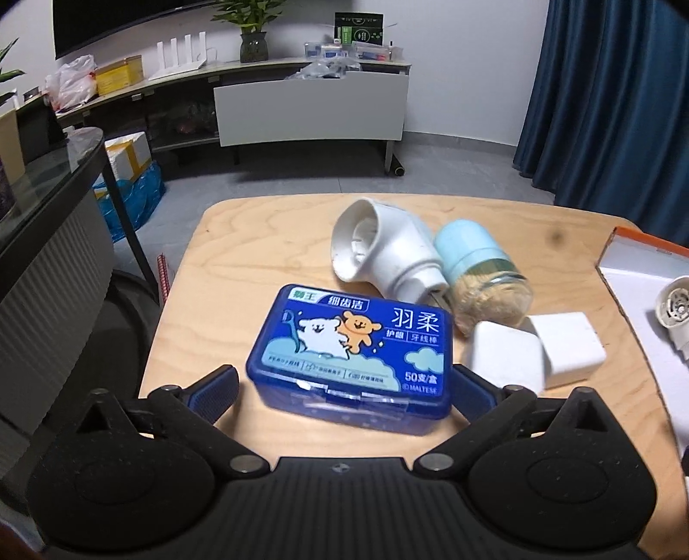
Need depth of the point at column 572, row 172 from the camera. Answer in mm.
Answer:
Maybe 965mm.
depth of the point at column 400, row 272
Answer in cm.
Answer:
Roughly 16.4cm from the viewpoint.
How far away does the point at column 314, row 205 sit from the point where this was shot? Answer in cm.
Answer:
Close to 26.9cm.
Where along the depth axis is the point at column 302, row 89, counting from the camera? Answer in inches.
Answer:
That's 30.6in.
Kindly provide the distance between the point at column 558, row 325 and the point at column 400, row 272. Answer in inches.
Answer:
Estimated: 3.8in.
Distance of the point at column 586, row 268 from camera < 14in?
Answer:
yep
